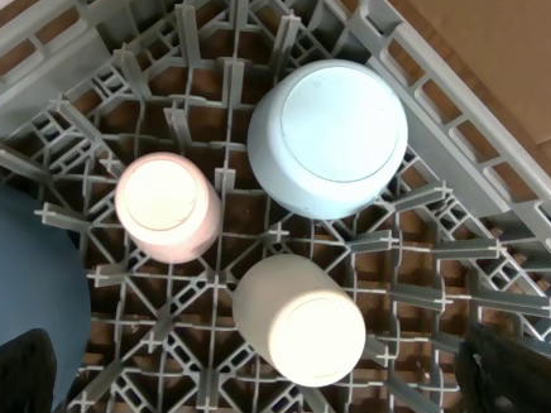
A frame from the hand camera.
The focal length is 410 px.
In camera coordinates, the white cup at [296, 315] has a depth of twenty-three centimetres.
